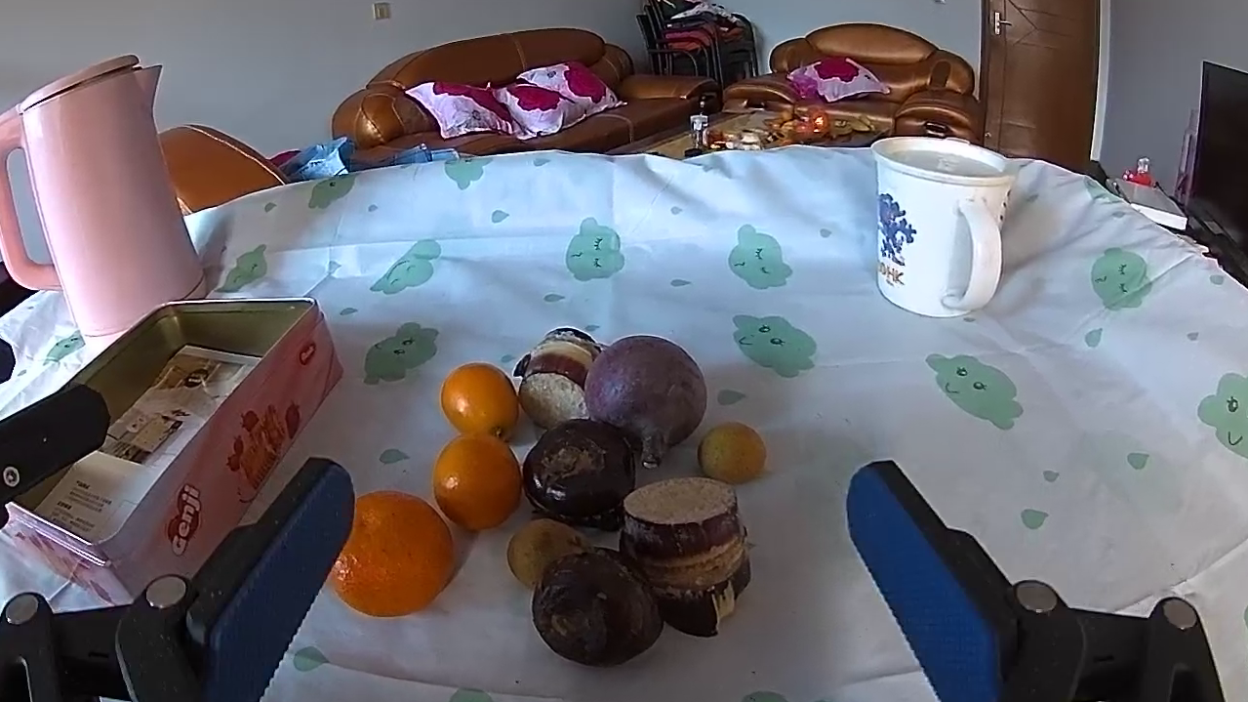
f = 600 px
Prompt: To line the pink kettle at x=104, y=196 up horizontally with the white mug at x=939, y=226 in the image, which way should it slide, right or left?
Response: Right

Prompt: For someone behind the camera facing the same way, is the open pink tin at x=202, y=431 on their left-hand side?
Response: Yes

Prompt: Horizontally in the camera view, the space between the cut dark chunk at x=685, y=533 and the pink kettle at x=104, y=196 lies on which side of the pink kettle at x=104, y=196, right or left?
Response: Right

Prompt: If a cursor that belongs on the cut dark chunk at x=685, y=533 sat on the white mug at x=939, y=226 instead, which way would it be off, left or right?
Response: Right

Prompt: For someone facing the lens head-on, which arm, left or right, would have to reach across their body to touch the open pink tin at x=202, y=431?
Response: Left

Prompt: To make 'the pink kettle at x=104, y=196 is ___ the camera than the cut dark chunk at x=685, y=533' false, which would you put in the blank, closer to or farther from?
Response: Closer to

